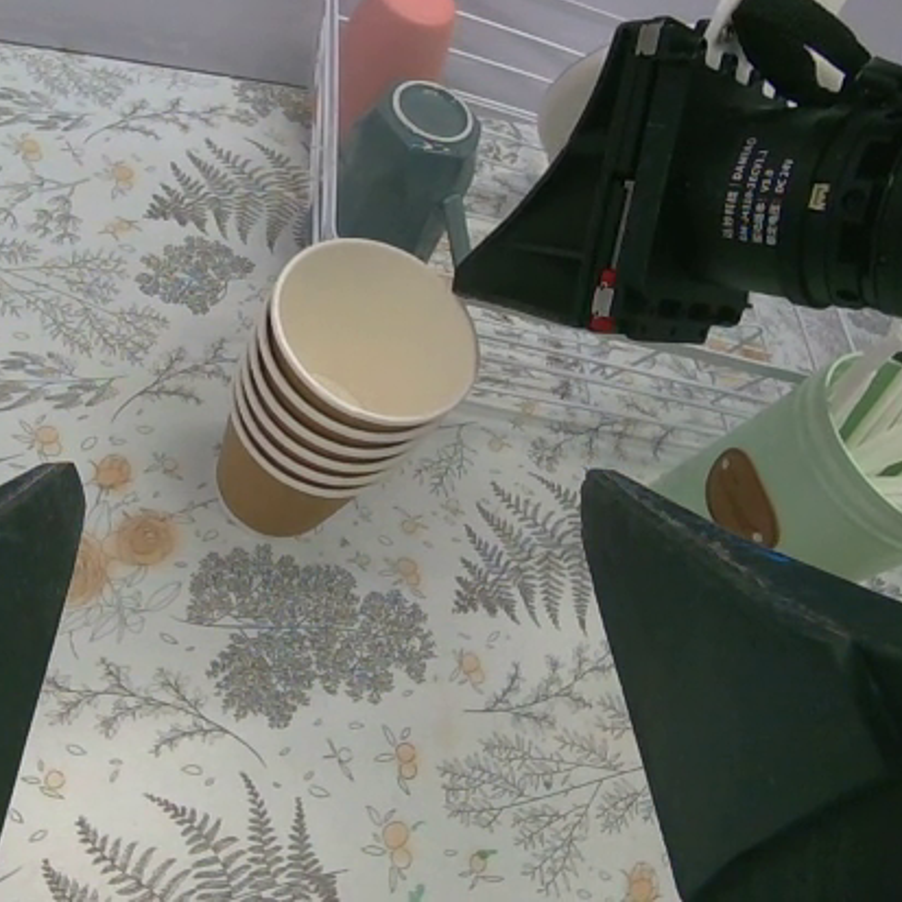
Q: Teleop here, how wide is the paper cup at [370, 328] so I can set the jaws?
A: About 86 millimetres, judging by the image.
Q: Estimate the camera's range to the paper cup at [370, 328].
A: I'd estimate 358 millimetres.
